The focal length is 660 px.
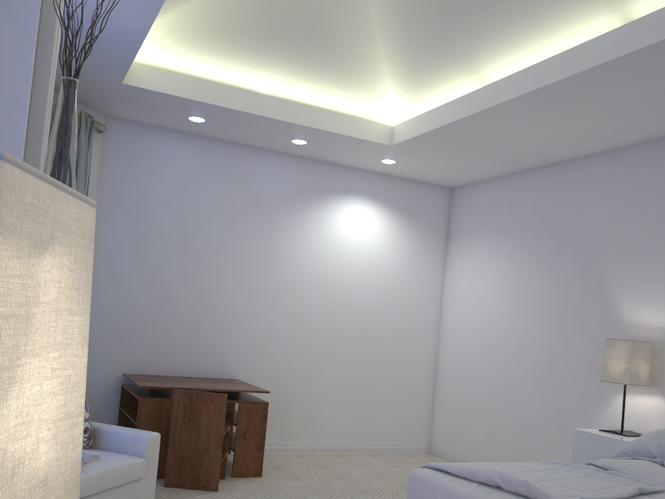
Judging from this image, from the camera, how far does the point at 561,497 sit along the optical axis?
7.55 ft

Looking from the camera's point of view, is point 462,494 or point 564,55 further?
point 564,55

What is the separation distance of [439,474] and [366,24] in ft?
9.73

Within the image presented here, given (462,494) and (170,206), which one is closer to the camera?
(462,494)

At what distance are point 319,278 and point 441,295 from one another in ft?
4.21

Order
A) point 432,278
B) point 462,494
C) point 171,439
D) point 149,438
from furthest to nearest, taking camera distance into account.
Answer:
point 432,278 → point 171,439 → point 149,438 → point 462,494

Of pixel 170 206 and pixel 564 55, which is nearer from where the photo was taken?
pixel 564 55

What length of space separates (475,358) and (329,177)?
6.61ft

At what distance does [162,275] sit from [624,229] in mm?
3349

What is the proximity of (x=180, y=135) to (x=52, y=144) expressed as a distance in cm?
422

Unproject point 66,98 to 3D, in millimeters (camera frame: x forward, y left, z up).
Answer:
(1099, 441, 250)

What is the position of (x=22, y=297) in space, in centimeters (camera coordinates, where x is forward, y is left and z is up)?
(47, 22, -3)

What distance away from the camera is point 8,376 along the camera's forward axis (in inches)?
17.6

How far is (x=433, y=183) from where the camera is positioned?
6.16 meters

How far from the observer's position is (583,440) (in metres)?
3.98

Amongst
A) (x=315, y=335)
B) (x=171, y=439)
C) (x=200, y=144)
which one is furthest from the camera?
(x=315, y=335)

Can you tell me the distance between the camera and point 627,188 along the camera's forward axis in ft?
14.7

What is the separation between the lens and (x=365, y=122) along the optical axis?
16.3 ft

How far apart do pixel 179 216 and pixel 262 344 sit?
1.23 metres

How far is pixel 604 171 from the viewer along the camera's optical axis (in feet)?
15.4

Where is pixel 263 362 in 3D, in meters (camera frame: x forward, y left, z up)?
(5.36, 0.57, -0.93)

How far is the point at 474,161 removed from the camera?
5.27 metres

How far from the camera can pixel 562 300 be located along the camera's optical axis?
15.9 ft
